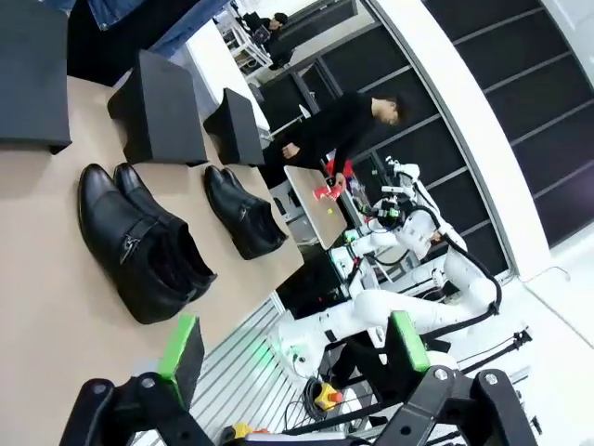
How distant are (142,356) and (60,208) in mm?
251

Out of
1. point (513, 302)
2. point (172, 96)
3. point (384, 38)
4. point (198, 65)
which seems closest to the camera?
point (172, 96)

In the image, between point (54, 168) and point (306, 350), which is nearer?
point (54, 168)

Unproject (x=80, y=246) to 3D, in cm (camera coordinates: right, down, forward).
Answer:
(-31.8, 2.7, 42.5)

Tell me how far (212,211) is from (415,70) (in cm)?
442.8

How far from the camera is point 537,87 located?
11.180 feet

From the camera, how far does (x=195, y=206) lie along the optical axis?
76.7 centimetres

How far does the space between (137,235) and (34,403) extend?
27.3cm

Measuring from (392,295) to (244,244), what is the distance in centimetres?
48.3

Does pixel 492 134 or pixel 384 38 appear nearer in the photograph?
pixel 492 134

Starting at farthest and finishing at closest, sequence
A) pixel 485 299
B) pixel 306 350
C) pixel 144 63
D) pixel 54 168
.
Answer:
pixel 306 350
pixel 485 299
pixel 144 63
pixel 54 168

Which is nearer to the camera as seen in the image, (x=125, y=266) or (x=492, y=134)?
(x=125, y=266)

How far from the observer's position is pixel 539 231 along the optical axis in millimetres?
3680

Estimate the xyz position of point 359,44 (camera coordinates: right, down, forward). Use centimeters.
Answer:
(92.8, -269.6, 437.5)

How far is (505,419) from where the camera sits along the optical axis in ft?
0.234

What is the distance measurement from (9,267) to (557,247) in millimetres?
5129

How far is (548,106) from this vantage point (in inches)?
133.53

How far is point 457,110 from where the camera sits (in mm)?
3917

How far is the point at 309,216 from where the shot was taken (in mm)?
2095

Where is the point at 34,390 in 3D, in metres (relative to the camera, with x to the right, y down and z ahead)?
(-0.295, 0.183, 0.264)

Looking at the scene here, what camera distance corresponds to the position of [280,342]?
3.456 ft

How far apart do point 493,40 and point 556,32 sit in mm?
1083

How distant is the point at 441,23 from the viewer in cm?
371.4
